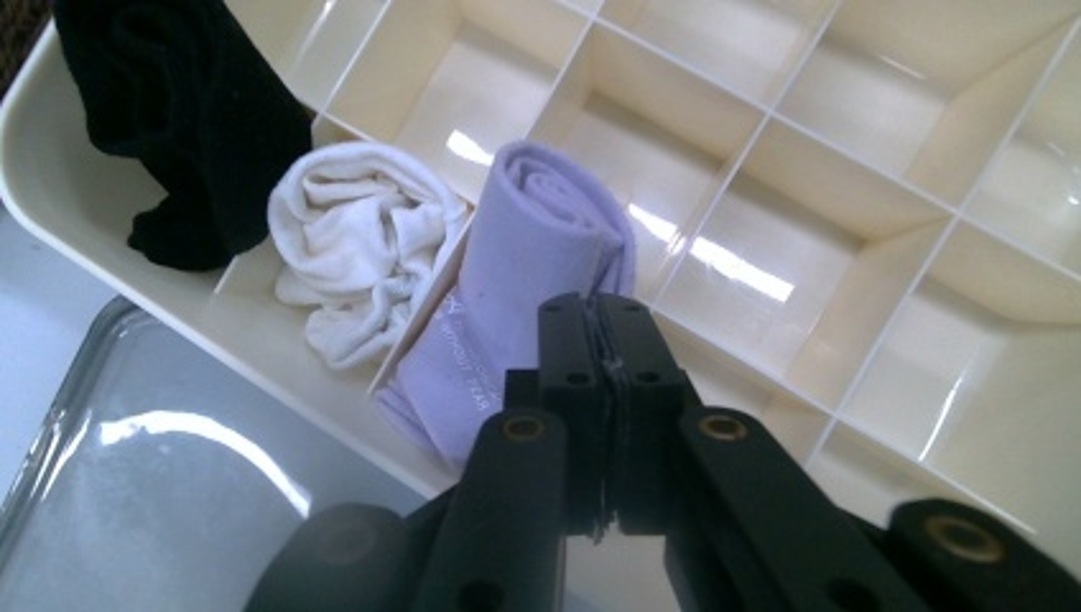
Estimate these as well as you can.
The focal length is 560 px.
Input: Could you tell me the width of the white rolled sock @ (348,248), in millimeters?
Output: About 50 mm
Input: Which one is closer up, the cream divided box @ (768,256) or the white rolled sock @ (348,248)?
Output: The white rolled sock
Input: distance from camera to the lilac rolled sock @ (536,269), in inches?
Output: About 4.7 in
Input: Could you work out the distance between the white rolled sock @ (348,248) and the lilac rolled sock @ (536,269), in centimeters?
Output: About 7.6 cm
